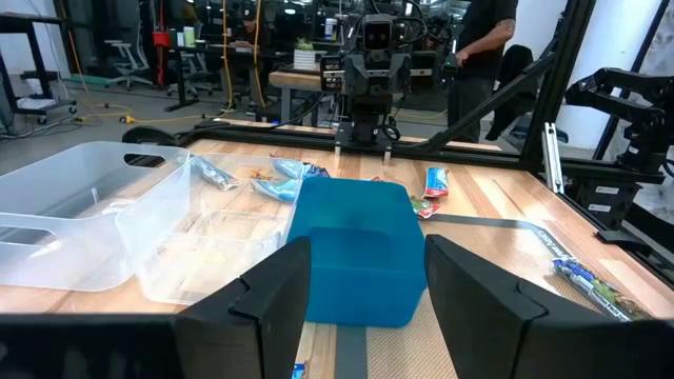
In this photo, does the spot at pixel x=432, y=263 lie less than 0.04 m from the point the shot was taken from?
no

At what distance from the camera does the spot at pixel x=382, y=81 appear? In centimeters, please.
53.2 cm.

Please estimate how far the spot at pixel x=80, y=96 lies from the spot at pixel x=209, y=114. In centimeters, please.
I'd say 164.5 cm.

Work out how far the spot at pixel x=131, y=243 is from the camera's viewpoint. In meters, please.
Looks like 0.283 m.

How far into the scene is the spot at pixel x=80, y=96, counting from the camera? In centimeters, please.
378.7 cm.

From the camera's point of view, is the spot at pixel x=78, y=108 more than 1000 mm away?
yes

